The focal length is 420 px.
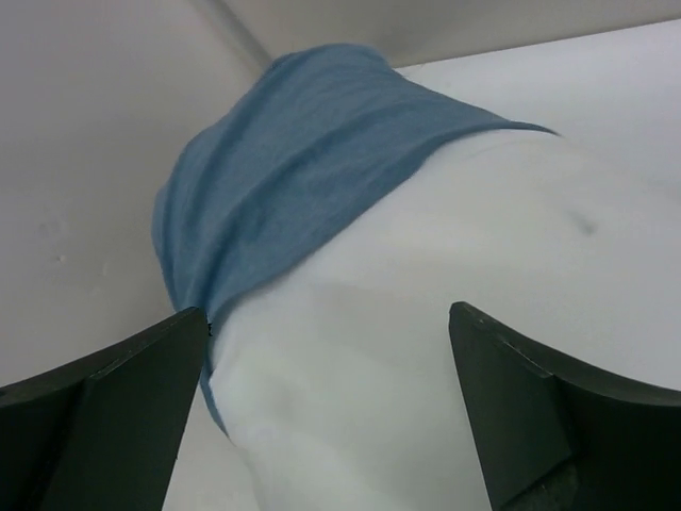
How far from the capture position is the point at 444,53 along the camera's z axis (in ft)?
1.853

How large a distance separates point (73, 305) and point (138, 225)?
0.496 feet

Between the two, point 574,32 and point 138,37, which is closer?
point 574,32

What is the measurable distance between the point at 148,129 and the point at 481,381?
0.679 metres

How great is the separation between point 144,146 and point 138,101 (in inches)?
2.60

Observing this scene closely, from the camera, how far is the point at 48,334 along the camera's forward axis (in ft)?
1.984

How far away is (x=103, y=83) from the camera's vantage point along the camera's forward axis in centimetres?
59.8

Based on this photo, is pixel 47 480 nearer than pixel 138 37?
Yes

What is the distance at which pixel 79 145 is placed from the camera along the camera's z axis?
590 mm

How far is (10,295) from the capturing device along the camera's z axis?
1.850 ft

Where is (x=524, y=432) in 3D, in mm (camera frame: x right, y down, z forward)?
(39, 37, 89)

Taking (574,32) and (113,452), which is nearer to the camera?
(113,452)

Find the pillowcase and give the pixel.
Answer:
(298,149)

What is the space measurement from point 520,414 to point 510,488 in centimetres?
2.1

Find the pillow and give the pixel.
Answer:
(426, 298)

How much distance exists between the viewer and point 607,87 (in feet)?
1.271

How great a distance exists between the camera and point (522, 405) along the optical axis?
0.089 meters

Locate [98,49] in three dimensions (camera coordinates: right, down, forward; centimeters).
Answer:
(-34.5, -29.5, 58.7)

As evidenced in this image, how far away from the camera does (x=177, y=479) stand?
482 mm
